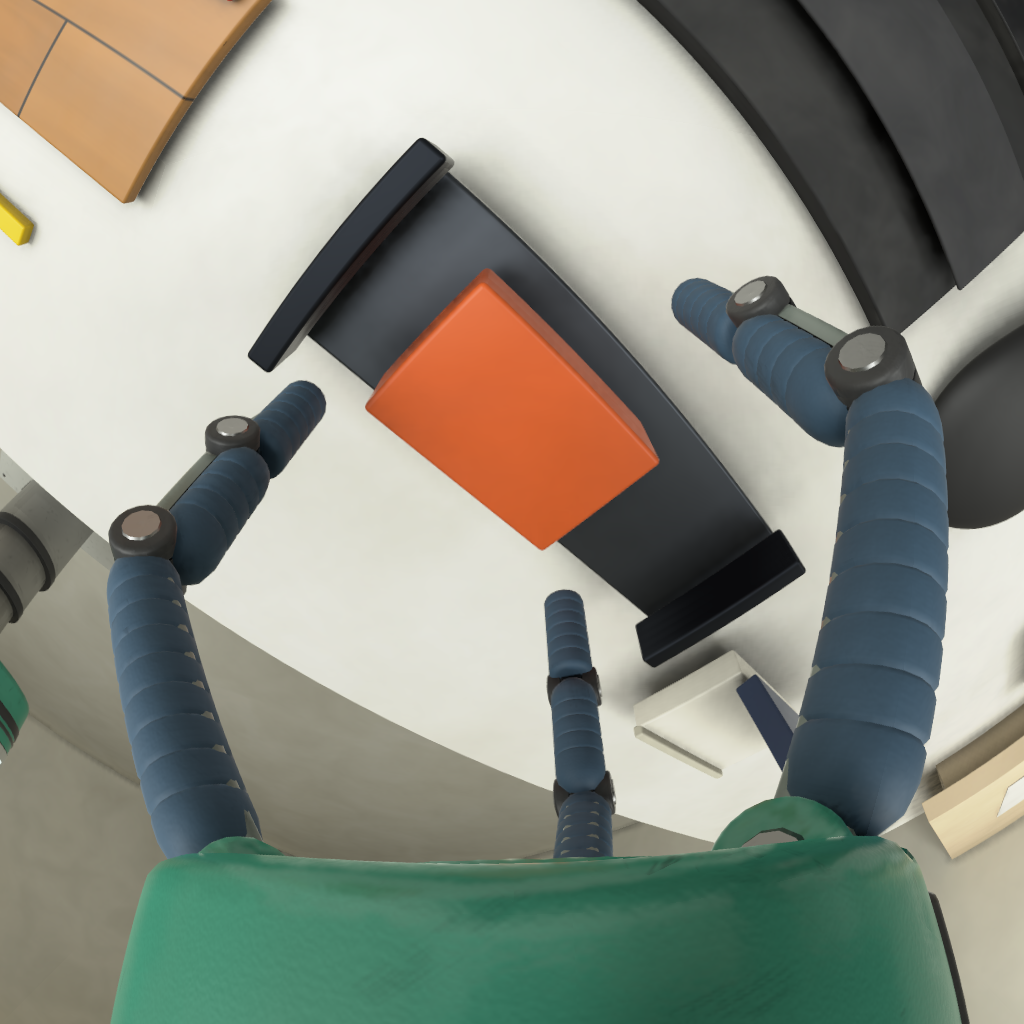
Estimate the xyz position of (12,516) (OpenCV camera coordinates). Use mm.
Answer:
(-805, 7, 547)

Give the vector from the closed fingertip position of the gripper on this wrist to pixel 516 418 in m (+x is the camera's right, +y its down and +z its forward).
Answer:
(-0.001, -0.011, 0.005)

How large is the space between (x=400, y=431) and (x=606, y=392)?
0.248 feet

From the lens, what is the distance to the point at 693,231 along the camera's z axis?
19.7 centimetres

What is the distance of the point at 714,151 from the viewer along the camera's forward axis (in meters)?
0.174

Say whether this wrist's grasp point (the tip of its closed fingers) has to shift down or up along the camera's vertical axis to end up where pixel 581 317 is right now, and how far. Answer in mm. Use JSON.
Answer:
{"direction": "up", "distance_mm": 57}

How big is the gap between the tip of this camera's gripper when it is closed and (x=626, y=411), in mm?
52

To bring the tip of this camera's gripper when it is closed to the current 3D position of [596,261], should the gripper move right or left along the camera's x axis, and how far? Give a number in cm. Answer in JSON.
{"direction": "right", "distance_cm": 3.5}

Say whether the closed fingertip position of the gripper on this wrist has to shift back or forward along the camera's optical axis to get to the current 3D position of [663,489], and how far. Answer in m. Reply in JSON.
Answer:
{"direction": "forward", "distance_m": 0.077}

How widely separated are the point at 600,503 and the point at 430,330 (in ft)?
0.288

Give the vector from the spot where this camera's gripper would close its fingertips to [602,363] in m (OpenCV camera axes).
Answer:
(0.035, -0.041, 0.041)

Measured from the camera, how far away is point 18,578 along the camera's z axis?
1.741ft

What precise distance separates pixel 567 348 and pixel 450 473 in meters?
0.062

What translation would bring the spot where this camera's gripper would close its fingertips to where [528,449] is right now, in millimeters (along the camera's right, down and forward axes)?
(3, -1, 12)

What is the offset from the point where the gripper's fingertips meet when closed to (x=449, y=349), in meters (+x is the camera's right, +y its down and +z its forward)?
(-0.022, -0.031, -0.010)

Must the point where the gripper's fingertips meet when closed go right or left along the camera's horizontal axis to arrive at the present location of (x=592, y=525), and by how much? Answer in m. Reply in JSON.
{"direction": "right", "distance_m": 0.038}

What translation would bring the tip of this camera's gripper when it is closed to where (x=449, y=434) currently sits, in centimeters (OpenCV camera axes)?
(-2.4, -0.6, 0.8)

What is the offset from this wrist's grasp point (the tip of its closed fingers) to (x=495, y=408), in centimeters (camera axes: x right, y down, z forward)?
(-0.8, -1.4, 0.2)

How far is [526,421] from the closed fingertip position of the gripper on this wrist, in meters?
0.011

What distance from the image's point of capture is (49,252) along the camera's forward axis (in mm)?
181
